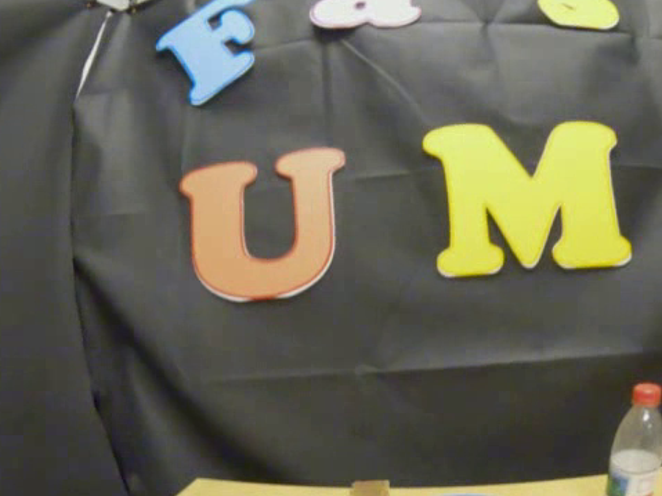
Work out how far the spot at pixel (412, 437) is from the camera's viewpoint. 70.8 centimeters
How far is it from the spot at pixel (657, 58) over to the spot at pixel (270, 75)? 84.2 centimeters
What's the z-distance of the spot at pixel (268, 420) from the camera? 74.9 centimeters
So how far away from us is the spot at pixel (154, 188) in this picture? 85.4 centimeters
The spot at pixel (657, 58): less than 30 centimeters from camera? No
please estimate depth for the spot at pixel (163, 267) 81.7 centimeters
